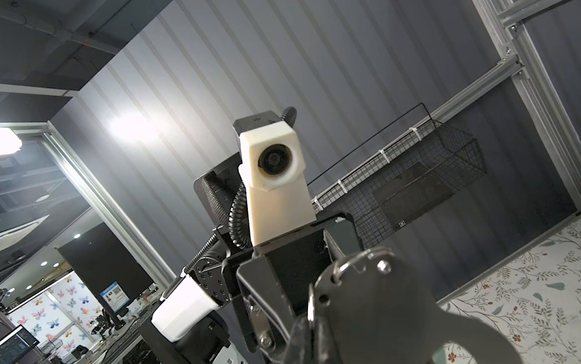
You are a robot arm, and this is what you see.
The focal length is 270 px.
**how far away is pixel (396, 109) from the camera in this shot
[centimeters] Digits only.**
63.3

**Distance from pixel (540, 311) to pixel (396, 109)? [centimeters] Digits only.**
48.2

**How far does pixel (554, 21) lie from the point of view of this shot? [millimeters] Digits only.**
478

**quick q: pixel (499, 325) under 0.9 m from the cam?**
Yes.

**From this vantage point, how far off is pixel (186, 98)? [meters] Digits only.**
0.683

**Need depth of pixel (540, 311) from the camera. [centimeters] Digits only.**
48.8

